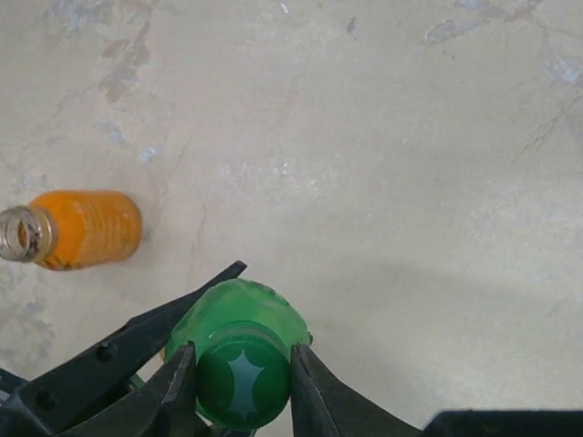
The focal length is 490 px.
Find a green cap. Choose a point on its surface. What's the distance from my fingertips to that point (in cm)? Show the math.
Where the fingertips would meet: pixel (242, 363), depth ~ 14.6 cm
Green cap: pixel (243, 355), depth ~ 13.3 cm
Forward = object depth - fingertip depth = 13.3 - 14.6 = -1.3 cm
Right of the fingertips ~ 0.0 cm
Down from the fingertips ~ -0.5 cm
Distance = sqrt(forward**2 + right**2 + down**2) = sqrt((-1.3)**2 + 0.0**2 + (-0.5)**2) = 1.4 cm
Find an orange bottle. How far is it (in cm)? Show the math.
Pixel: (75, 231)
Edges: (66, 191), (66, 269)
Size in the image = 269 - 191 = 78 px
Actual size ~ 5.8 cm
Depth = focal length * actual size / size in the image = 490 * 5.8 / 78 = 36.4 cm
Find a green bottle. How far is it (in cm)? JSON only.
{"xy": [243, 326], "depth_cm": 14.2}
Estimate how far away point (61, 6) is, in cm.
43.9
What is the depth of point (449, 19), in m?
0.324
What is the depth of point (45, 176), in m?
0.461
